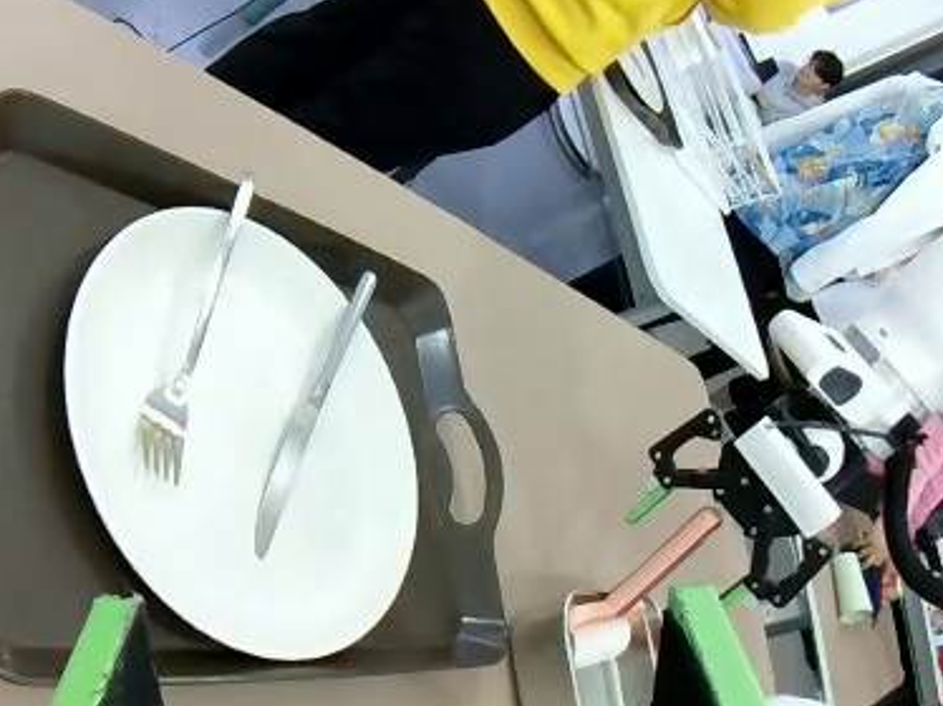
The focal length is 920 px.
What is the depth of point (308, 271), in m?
0.570
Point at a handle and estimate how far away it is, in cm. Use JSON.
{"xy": [248, 190], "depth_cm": 51.9}
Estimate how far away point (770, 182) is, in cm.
213.2
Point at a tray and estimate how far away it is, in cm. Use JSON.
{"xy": [56, 182], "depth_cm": 45.7}
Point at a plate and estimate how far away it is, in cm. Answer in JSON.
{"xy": [303, 601], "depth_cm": 47.7}
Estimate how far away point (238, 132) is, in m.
0.605
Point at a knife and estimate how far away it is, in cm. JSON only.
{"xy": [298, 429], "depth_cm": 52.4}
